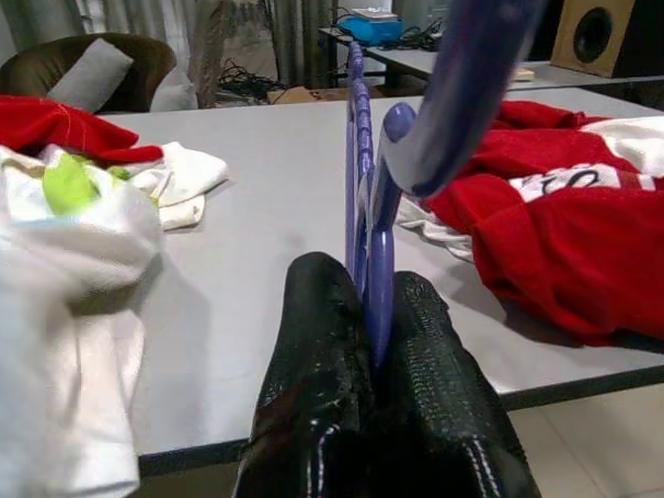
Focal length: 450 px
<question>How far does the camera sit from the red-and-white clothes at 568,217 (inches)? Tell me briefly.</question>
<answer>10.3 in, roughly.</answer>
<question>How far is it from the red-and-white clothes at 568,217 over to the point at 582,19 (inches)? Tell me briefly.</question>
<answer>I'd say 40.9 in.</answer>
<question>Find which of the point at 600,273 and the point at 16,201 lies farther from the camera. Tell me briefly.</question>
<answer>The point at 16,201, it's more distant.</answer>
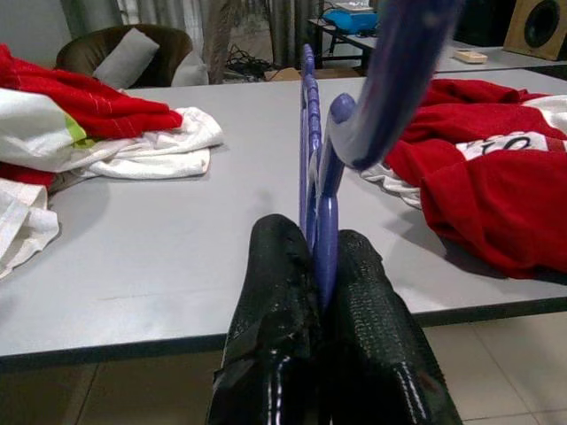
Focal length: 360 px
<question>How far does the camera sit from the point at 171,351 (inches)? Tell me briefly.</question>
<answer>9.4 in, roughly.</answer>
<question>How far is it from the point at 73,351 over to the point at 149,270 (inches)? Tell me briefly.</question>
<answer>I'd say 3.0 in.</answer>
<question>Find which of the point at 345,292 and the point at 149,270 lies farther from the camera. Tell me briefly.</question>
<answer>The point at 149,270, it's more distant.</answer>
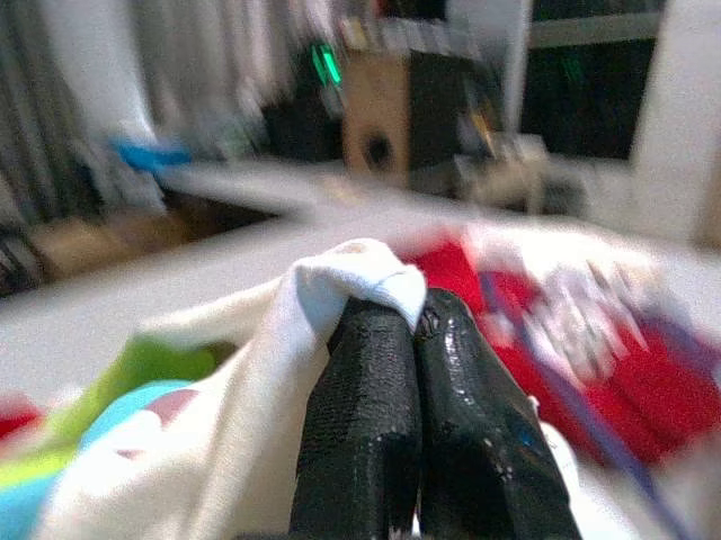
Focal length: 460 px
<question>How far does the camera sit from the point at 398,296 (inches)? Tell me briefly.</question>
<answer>3.1 in, roughly.</answer>
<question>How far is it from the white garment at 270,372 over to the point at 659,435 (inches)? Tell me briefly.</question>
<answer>I'd say 13.2 in.</answer>
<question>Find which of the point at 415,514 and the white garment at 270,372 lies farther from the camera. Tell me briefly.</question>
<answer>The white garment at 270,372, it's more distant.</answer>
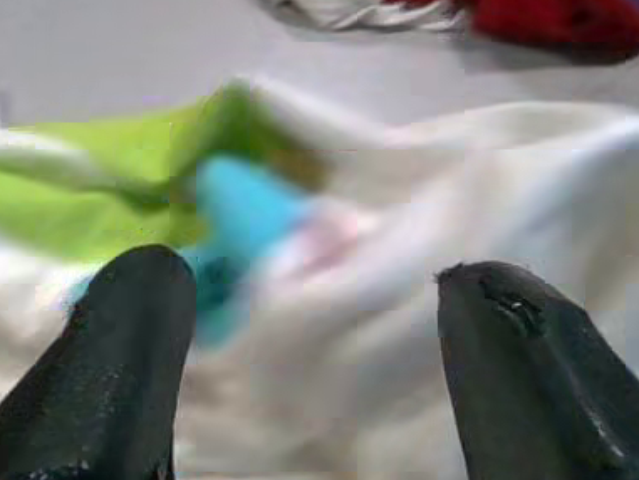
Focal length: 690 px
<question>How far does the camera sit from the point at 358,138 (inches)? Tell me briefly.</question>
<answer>7.8 in, roughly.</answer>
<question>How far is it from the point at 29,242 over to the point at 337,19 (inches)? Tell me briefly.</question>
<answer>I'd say 10.5 in.</answer>
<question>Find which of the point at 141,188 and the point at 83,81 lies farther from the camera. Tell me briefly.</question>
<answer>The point at 83,81, it's more distant.</answer>
